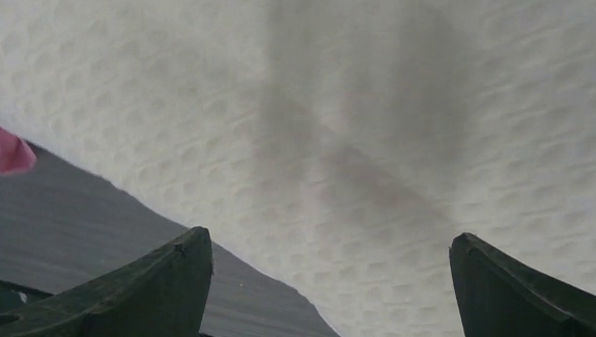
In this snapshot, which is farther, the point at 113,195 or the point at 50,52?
the point at 113,195

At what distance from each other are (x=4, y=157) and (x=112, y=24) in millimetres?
164

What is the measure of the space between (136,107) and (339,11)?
10.2 centimetres

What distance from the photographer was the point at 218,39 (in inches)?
7.59

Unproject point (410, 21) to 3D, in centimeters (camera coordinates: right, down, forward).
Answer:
(4.5, -5.8, 17.5)

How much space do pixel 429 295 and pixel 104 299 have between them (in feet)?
0.496

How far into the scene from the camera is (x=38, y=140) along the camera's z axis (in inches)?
9.37

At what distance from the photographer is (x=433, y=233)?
0.193 meters

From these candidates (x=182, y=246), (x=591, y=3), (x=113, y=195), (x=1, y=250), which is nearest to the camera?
(x=182, y=246)

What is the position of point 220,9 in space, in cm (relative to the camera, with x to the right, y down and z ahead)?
(-3.1, -6.4, 18.8)

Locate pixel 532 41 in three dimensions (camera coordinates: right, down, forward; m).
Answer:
(0.089, -0.048, 0.163)

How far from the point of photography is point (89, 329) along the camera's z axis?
7.8cm

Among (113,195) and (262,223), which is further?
(113,195)

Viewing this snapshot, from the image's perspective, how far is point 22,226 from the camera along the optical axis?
0.375 metres

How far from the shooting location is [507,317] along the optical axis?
0.311 feet

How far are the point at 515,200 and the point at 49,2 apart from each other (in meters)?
0.216

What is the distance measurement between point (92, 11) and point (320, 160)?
117mm

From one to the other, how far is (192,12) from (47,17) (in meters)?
0.068

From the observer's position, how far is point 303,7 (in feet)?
0.594

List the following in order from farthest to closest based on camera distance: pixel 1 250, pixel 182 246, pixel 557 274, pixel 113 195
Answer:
pixel 1 250 → pixel 113 195 → pixel 557 274 → pixel 182 246

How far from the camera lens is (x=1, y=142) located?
1.005 feet

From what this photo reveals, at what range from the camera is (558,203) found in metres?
0.170

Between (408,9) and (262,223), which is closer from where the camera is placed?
(408,9)
